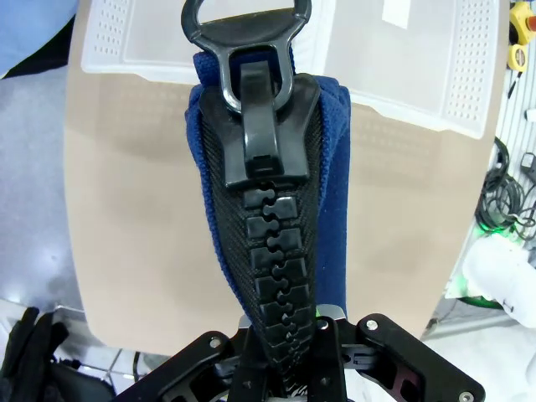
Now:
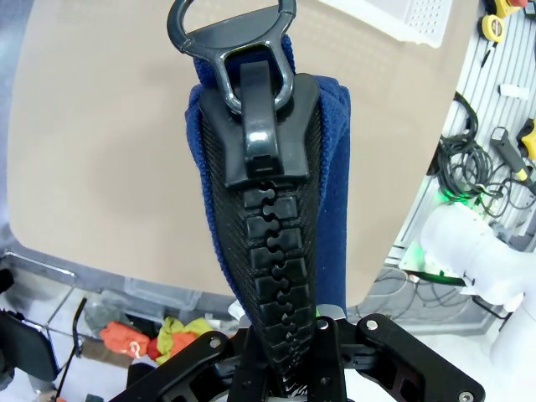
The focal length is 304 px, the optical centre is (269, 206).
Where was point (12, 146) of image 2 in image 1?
[82, 266]
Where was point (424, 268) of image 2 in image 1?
[466, 293]
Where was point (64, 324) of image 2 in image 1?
[123, 365]
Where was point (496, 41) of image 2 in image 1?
[520, 71]
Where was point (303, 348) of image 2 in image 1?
on the gripper
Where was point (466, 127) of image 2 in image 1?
[497, 161]
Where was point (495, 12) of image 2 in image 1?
[517, 40]
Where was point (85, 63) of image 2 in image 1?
[144, 190]
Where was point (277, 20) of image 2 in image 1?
moved
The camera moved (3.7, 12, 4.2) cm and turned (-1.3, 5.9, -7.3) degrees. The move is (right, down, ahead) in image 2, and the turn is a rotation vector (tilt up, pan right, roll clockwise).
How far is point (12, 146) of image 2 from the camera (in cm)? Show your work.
Match in image 1: (82, 266)
Lens distortion: too large to triangulate
Depth by eye ~ 29.7 cm
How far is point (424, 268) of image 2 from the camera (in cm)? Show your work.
Match in image 1: (466, 293)
Lens distortion: too large to triangulate
Depth by eye ~ 65.9 cm
